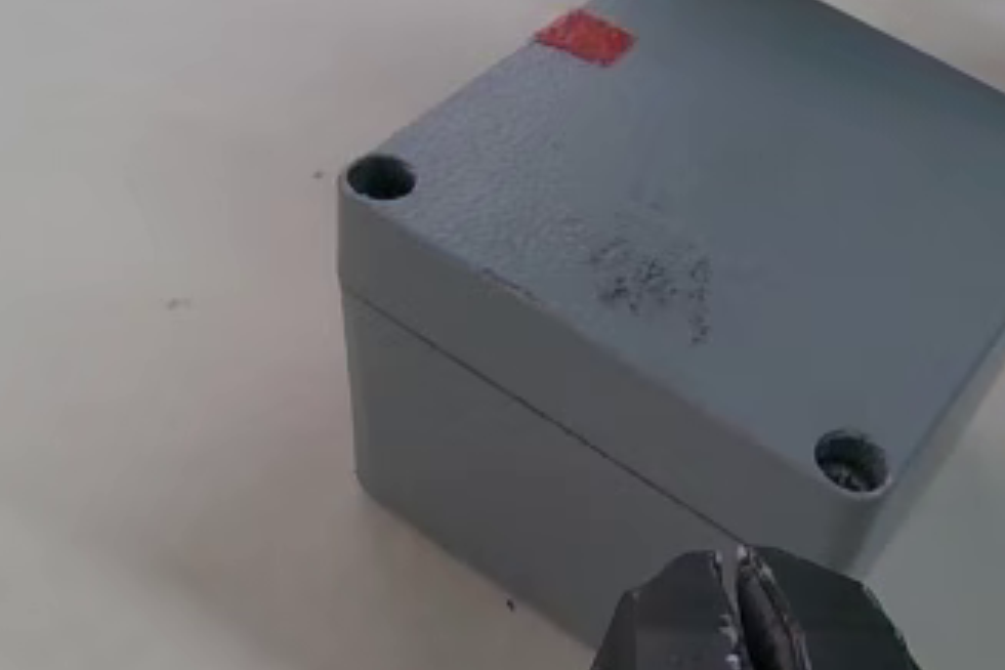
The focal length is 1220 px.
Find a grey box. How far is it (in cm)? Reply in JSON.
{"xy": [686, 293], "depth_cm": 13.5}
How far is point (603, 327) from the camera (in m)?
0.13
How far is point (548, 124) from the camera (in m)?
0.15
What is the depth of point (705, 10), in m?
0.17
